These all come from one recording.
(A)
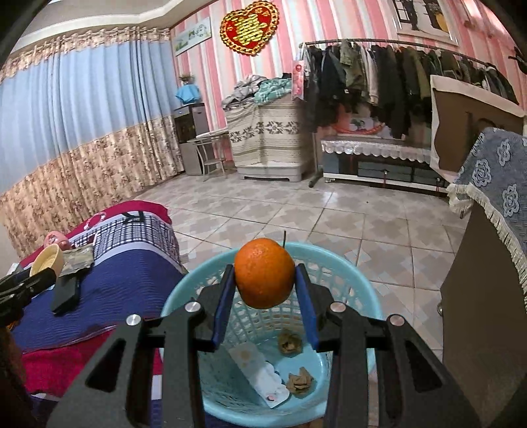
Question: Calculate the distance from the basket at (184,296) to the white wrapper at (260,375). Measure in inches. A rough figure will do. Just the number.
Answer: 8

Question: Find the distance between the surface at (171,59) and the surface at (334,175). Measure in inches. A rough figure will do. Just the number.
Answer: 118

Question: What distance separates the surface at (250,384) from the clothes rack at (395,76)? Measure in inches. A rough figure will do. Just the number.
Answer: 71

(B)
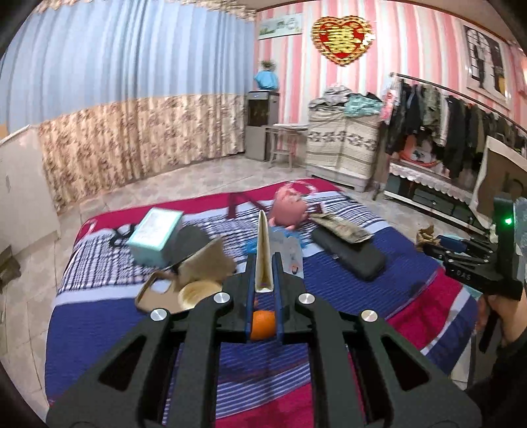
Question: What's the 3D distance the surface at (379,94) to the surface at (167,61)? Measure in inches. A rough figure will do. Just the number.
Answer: 99

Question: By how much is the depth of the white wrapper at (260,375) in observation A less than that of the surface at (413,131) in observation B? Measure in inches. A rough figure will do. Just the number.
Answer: 43

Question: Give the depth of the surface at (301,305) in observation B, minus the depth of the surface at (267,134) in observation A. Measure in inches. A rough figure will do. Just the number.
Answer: -68

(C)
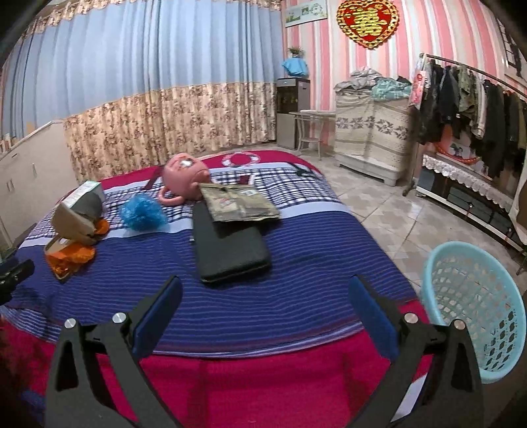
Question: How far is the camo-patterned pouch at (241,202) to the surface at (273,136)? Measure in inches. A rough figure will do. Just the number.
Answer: 115

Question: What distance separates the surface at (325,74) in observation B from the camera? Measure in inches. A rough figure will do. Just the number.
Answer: 84

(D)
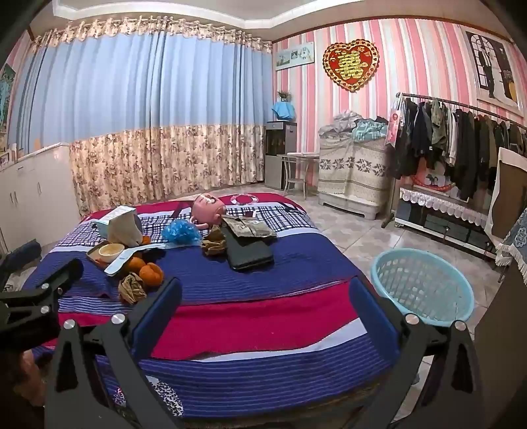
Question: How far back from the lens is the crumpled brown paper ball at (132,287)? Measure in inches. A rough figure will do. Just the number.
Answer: 9

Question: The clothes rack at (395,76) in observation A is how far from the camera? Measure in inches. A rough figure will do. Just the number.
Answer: 39

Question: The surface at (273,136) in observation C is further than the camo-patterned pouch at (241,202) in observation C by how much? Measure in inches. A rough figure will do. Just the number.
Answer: 104

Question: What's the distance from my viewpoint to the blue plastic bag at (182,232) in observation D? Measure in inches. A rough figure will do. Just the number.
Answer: 16

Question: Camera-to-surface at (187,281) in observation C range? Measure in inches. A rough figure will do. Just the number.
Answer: 8

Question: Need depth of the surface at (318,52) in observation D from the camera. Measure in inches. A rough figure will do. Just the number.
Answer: 84

